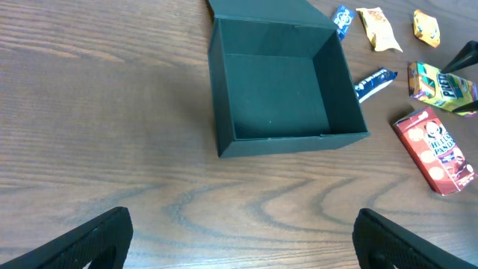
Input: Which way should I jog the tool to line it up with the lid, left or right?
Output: right
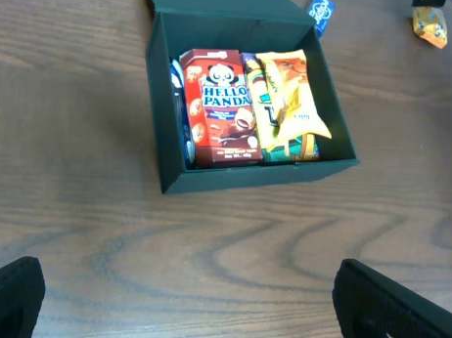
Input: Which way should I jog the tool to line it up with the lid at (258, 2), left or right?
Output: right
